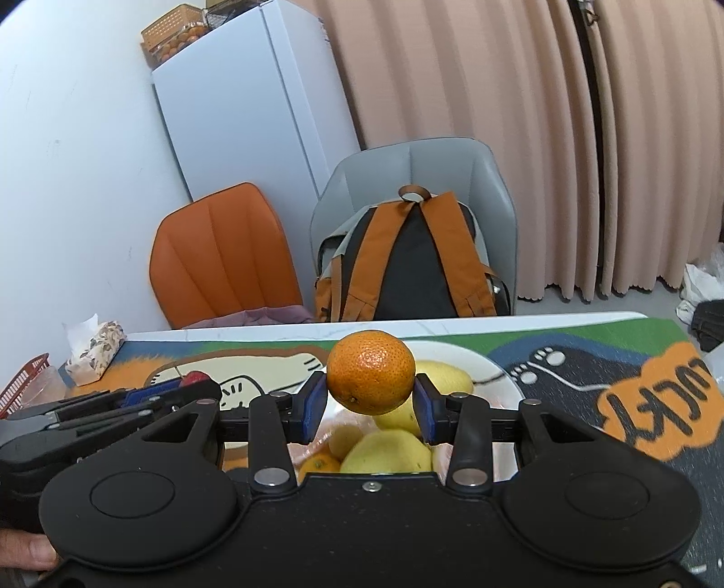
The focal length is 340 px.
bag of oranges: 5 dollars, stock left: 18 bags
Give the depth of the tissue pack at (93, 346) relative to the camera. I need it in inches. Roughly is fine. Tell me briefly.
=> The camera is separated from the tissue pack at (93, 346) by 19 inches.
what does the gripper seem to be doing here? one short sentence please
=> it's holding a round orange fruit above a plate of fruit.
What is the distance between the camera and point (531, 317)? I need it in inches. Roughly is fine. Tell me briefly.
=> Looking through the camera, point (531, 317) is about 14 inches away.
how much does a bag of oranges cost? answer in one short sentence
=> a bag of oranges costs 5 dollars.
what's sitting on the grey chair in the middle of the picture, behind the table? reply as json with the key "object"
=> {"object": "backpack"}
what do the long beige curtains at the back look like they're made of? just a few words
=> some kind of fabric
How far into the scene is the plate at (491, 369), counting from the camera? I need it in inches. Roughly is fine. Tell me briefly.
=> Seen from the camera, the plate at (491, 369) lies at a depth of 10 inches.
